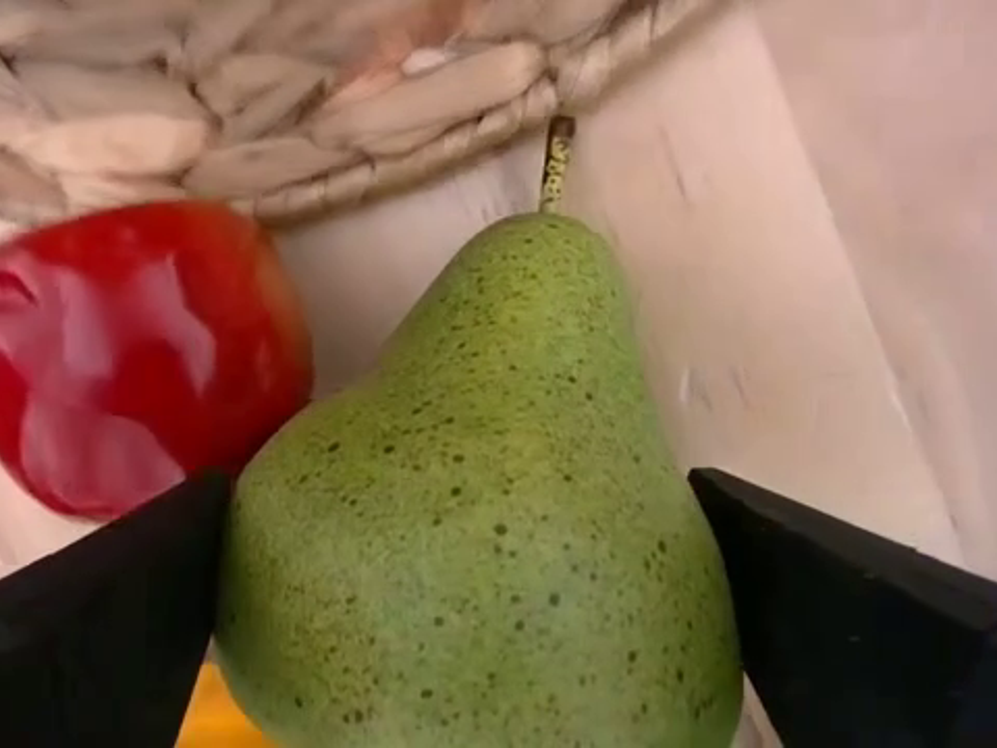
From the jaws, how far left or right is the red pepper? Answer in a sentence. Answer: The off-center distance of the red pepper from the gripper centerline is 58 mm to the left.
How far does the green pear lie from the point of view of this shot? Answer in a sentence. Answer: In this image, the depth of the green pear is roughly 74 mm.
In the gripper frame, how far must I translate up or down so I'm aligned with the red pepper? Answer in a sentence. Answer: Viewed through the wrist-mounted camera, the red pepper is displaced vertically from the gripper's boresight by 20 mm up.
